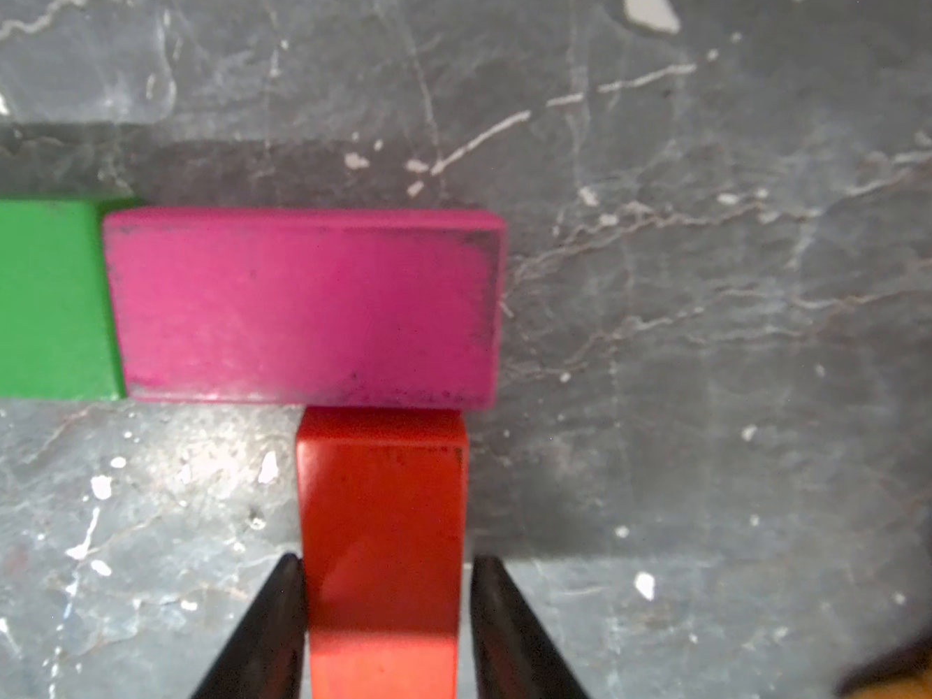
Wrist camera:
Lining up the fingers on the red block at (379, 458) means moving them 0.1 inches to the left and 1.4 inches up.
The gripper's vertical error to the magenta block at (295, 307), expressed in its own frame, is 2.2 inches up.
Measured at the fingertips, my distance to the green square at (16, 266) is 3.3 inches.
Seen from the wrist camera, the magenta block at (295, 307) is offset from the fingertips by 0.6 inches to the left.
